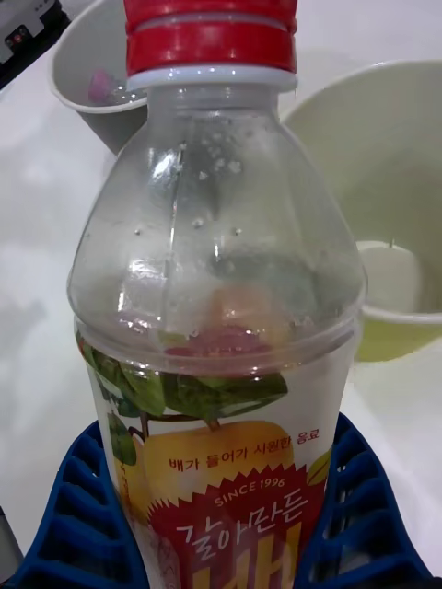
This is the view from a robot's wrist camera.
Operator: How far off is the spot at pixel (406, 51) from whoever took this picture in m? Digits only.
Robot: 0.560
Operator: Please determine how far apart the green bin seen at (387, 211) and the spot at pixel (319, 46) are. (in m) Digits only.
Robot: 0.395
Operator: How do the spot at pixel (34, 44) and the green bin seen at (387, 211) compare, which is closer to the camera?
Robot: green bin seen at (387, 211)
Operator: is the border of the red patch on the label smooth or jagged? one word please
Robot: jagged
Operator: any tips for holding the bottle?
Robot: grip it gently around the body so the thin plastic doesn't get crushed.
Operator: From the camera's point of view, is the spot at pixel (387, 165) more than 0.27m away? (yes/no)
Robot: Yes.
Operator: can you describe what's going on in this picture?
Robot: a clear plastic bottle with a red cap and a korean fruit drink label sits between two blue gripper fingers. behind it on a white surface are a pale yellow-green bin on the right and a greyish container on the left with something pink inside.
